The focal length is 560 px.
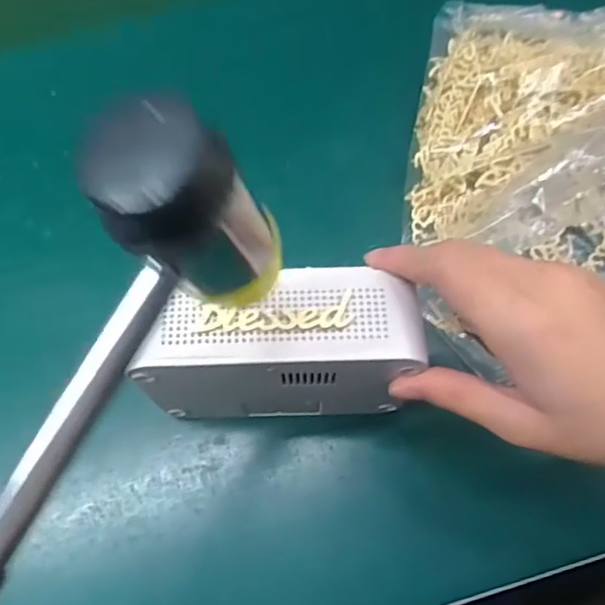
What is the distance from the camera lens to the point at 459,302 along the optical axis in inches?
8.33

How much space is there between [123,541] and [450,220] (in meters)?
0.259

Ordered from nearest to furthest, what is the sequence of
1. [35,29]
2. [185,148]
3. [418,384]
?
[185,148] < [418,384] < [35,29]

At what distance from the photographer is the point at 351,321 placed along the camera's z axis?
22.8 centimetres

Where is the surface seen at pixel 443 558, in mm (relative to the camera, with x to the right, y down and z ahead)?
(74, 135, 295)

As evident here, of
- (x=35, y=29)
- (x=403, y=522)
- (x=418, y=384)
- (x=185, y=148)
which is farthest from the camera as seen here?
(x=35, y=29)

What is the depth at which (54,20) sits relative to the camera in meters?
0.460

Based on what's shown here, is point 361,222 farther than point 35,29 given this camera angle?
No

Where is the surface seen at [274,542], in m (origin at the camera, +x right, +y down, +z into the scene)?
(-0.015, 0.126, 0.291)

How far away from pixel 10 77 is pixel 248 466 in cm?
34.2

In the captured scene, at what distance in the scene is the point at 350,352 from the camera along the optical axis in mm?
226

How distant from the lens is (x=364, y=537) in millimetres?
297

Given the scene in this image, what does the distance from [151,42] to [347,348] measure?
33.0 cm

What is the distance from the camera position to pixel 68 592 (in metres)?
0.275

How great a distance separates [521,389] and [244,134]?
0.863 ft

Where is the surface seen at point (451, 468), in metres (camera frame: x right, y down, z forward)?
(0.080, 0.090, 0.304)

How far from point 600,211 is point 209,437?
26.2cm

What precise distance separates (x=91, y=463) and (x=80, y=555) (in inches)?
1.85

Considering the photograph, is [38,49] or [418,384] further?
[38,49]

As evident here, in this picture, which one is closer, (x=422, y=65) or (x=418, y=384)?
(x=418, y=384)

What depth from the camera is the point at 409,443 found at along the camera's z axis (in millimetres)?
308

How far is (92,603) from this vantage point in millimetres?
273

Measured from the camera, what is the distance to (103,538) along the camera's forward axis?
0.943ft
